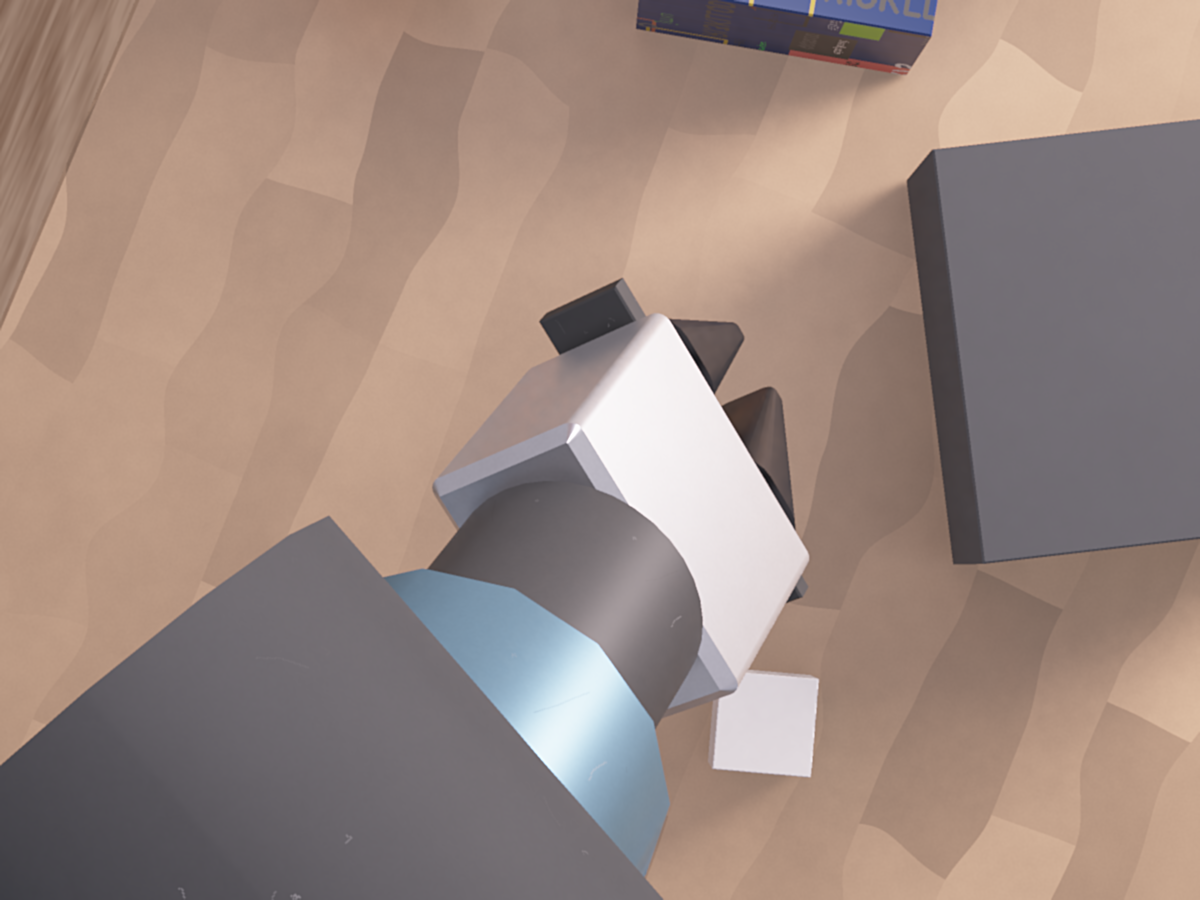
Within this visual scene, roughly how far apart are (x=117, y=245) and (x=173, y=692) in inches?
24.22

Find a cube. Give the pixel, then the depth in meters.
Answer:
[765,725], 0.951 meters

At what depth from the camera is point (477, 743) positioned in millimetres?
430

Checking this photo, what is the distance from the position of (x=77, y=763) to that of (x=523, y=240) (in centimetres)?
61.4

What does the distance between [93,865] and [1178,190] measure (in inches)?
24.34

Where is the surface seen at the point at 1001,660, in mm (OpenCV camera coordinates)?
(155, 81, 989)

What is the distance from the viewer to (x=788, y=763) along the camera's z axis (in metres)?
0.950

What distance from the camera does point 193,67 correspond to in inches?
39.28

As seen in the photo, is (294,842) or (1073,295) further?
(1073,295)

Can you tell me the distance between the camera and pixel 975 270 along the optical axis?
3.019 ft

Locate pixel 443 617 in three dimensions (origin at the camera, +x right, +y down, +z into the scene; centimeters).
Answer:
(-2.9, 3.1, 47.5)

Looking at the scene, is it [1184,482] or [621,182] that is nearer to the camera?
[1184,482]

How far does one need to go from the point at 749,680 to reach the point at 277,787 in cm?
56.0

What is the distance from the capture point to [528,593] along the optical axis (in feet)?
1.658

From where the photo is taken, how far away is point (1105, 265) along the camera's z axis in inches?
36.24

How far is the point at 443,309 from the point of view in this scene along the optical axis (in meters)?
0.994

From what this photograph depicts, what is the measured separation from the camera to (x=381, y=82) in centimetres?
99.8
